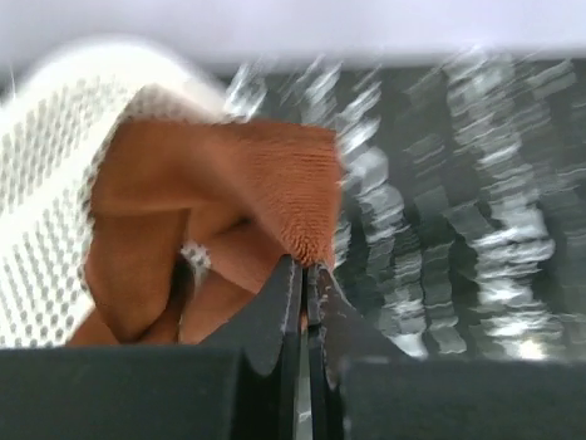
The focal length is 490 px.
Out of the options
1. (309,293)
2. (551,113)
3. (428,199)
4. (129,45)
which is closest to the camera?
(309,293)

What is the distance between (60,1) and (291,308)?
0.359 metres

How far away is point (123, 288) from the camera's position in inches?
8.32

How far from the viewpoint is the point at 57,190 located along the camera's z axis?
436 millimetres

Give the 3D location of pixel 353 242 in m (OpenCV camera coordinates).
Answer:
(0.056, 0.020, 0.456)

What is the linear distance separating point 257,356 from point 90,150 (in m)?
0.411

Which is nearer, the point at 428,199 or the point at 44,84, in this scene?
the point at 44,84

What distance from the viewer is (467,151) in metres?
0.485

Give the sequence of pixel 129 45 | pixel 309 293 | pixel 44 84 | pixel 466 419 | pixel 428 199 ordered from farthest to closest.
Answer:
pixel 428 199 > pixel 129 45 > pixel 44 84 > pixel 309 293 > pixel 466 419

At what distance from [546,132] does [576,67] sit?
0.297 feet

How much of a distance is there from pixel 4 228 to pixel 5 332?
3.40 inches

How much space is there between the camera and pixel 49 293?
1.380 ft

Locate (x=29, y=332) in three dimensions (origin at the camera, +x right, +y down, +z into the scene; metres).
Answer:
(-0.218, 0.093, 0.414)

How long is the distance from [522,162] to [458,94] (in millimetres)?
95

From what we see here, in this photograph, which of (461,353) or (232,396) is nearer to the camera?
(232,396)

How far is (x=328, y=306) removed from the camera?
0.334ft

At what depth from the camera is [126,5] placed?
0.373 metres

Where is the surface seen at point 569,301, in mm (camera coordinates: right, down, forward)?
(267, 78, 461)

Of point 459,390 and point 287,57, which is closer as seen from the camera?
point 459,390

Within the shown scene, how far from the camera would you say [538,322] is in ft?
1.492

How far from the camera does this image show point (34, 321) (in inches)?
16.35

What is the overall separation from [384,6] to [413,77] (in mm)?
108

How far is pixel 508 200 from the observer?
477mm
